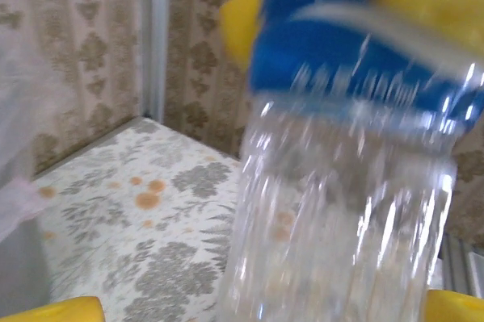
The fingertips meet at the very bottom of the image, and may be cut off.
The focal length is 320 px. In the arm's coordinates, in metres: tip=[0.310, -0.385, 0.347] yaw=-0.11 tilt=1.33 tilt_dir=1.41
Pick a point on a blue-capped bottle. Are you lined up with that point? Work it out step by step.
Blue-capped bottle: pixel (367, 100)
Where the gripper would land, going straight down: below the picture
Error right in the picture ≈ 0.009 m
Error up in the picture ≈ 0.011 m
Picture right, in the arm's axes = (cos(yaw), sin(yaw)) = (cos(-0.11), sin(-0.11)) = (0.994, -0.110)
Picture up, in the arm's axes = (-sin(yaw), cos(yaw)) = (0.110, 0.994)
Move = error right · picture right + error up · picture up = 0.009 · (0.994, -0.110) + 0.011 · (0.110, 0.994) = (0.010, 0.010) m
New position = tip + move = (0.310, -0.385) + (0.010, 0.010) = (0.320, -0.375) m
Length of the move = √(0.010² + 0.010²) = 0.014 m
Lined up (within 0.02 m)? 0.014 < 0.02, so yes
